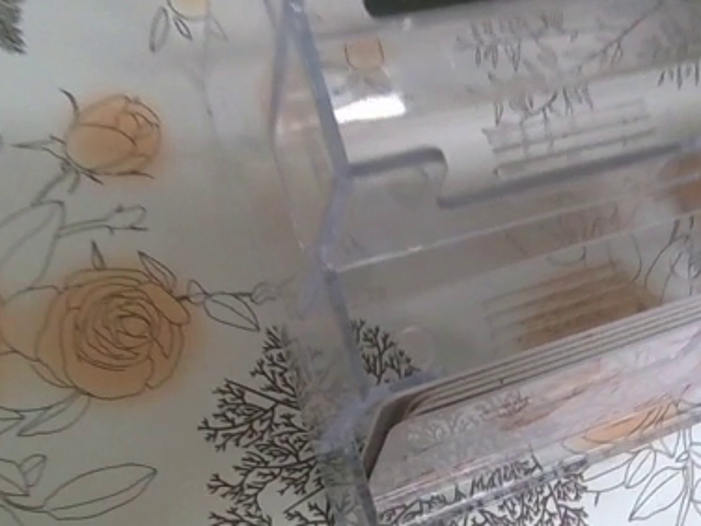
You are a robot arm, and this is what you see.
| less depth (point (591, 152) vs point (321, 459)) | Point (321, 459). |
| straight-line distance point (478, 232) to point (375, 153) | 29 mm. |
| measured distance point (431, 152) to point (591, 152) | 41 mm. |
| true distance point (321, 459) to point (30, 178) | 80 mm. |
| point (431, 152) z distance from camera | 167 mm. |
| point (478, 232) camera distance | 165 mm. |
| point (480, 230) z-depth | 165 mm. |
